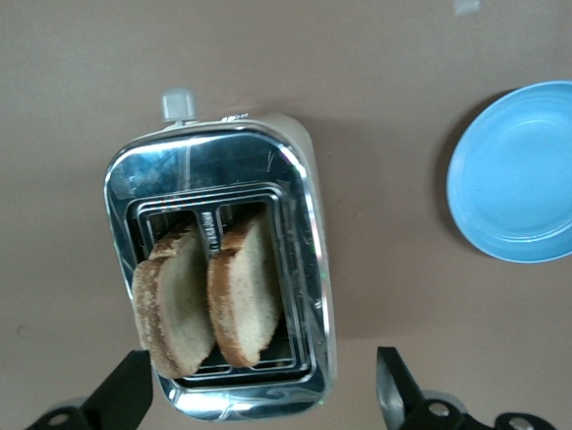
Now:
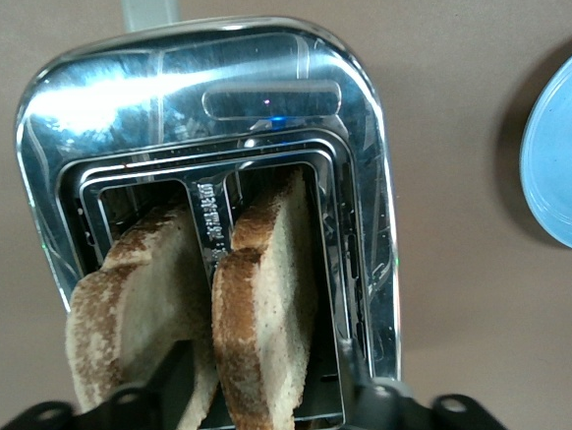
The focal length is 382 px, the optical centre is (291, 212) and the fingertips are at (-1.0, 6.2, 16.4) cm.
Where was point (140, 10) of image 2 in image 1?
[172, 106]
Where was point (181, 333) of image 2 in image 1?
[193, 300]
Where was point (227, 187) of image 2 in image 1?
[221, 213]
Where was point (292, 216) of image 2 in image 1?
[265, 231]
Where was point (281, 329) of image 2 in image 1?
[251, 298]
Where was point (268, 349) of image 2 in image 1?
[240, 306]
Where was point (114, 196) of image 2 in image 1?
[155, 217]
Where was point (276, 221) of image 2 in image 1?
[248, 234]
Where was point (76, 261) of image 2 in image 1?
[133, 255]
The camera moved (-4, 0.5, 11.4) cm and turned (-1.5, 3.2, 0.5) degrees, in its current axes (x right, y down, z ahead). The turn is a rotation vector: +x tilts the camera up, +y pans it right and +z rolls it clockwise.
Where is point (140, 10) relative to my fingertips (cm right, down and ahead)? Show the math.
Same point in image 1: (172, 106)
Lens distortion: small
Corrected for the turn = (172, 106) rotated by (1.5, -3.2, -0.5) degrees = (146, 94)
Disparity in y = 94 - 10 = 84 px
Pixels from centre = 94 - 212 = -118 px
Depth = (focal length × move down - pixels from centre × move ahead) / disparity = (382 × 0.5 - (-118) × 11.4) / 84 = (191 - (-1345.2)) / 84 = 1536.2 / 84 = 18.3 cm
Right of the camera = (x - centre x) × depth / focal length = (140 - 291) × 18.3 / 382 = -7.2 cm
Down from the camera = (y - centre y) × depth / focal length = (10 - 212) × 18.3 / 382 = -9.7 cm
From the fingertips = (right, down, depth) - fingertips = (-7.2, -9.7, 18.3) - (-1.0, 6.2, 16.4) = (-6.2, -15.9, 1.9) cm
If I closed now, would that point be between the fingertips? no
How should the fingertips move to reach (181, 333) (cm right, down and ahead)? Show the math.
Same point in image 1: (193, 300)
Lens distortion: small
Corrected for the turn = (193, 300) rotated by (1.5, -3.2, -0.5) degrees = (171, 292)
Disparity in y = 292 - 333 = -41 px
Pixels from centre = 292 - 212 = 80 px
Depth = (focal length × move down - pixels from centre × move ahead) / disparity = (382 × 0.5 - 80 × 11.4) / (-41) = (191 - 912) / (-41) = -721 / (-41) = 17.6 cm
Right of the camera = (x - centre x) × depth / focal length = (181 - 291) × 17.6 / 382 = -5.1 cm
Down from the camera = (y - centre y) × depth / focal length = (333 - 212) × 17.6 / 382 = 5.6 cm
From the fingertips = (right, down, depth) - fingertips = (-5.1, 5.6, 17.6) - (-1.0, 6.2, 16.4) = (-4.1, -0.6, 1.2) cm
If I closed now, would that point be between the fingertips? maybe
